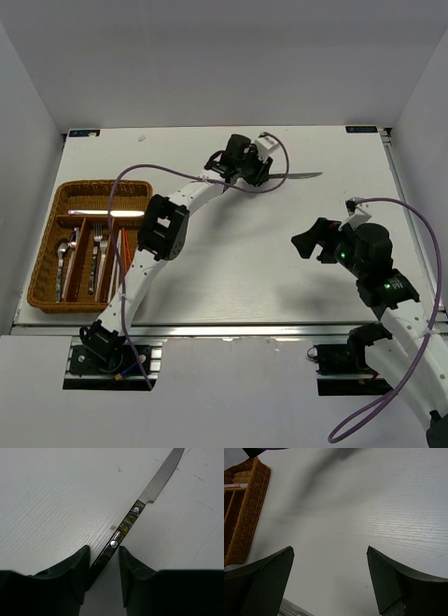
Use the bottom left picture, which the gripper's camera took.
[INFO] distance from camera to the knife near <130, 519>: 15.1 cm
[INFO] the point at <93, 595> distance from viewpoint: 14.2 cm
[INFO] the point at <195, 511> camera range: 16.1 cm
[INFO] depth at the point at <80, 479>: 16.1 cm
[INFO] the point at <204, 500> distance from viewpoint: 16.3 cm
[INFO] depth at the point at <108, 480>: 16.2 cm
